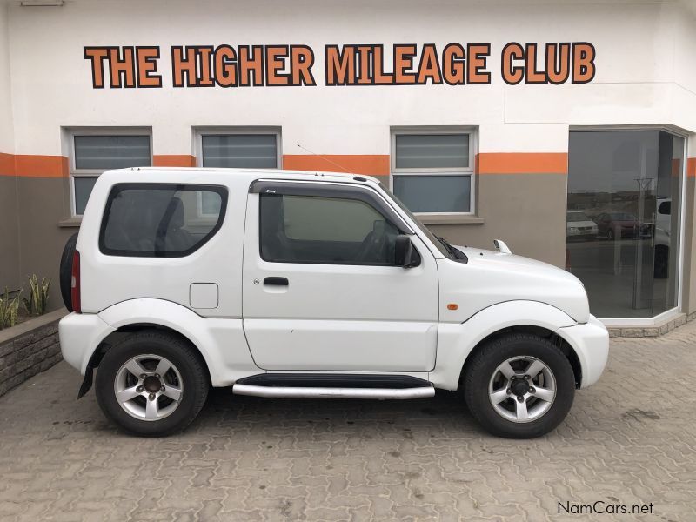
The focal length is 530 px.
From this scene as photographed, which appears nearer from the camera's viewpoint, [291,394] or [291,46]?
[291,394]

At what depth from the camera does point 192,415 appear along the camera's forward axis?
12.9ft

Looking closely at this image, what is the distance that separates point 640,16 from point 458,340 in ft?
18.0

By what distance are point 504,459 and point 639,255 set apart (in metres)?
4.97

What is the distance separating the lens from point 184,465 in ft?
11.7

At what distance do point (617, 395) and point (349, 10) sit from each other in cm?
531

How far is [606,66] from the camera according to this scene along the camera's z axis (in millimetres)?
6789

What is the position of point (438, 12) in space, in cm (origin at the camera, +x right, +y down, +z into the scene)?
(114, -312, 672)

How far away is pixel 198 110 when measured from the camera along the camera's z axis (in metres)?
6.82

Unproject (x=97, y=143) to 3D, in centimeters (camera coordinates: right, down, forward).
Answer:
(-335, -157, 713)

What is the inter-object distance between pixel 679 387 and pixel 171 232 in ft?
15.8

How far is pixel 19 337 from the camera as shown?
5078 mm

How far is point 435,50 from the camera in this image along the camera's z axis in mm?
6762

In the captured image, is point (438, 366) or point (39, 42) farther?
point (39, 42)

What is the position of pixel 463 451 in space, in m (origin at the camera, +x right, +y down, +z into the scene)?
(0.81, 1.34, 3.78)

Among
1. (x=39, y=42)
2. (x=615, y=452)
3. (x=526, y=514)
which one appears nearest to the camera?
(x=526, y=514)

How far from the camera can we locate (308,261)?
3848 mm

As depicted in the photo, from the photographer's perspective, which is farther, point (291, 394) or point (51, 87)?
point (51, 87)

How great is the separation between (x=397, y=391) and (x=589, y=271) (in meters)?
4.56

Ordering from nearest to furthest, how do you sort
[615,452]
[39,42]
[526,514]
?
1. [526,514]
2. [615,452]
3. [39,42]

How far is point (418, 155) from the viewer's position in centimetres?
714

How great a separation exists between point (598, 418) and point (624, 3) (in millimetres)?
5252

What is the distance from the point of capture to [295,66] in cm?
676
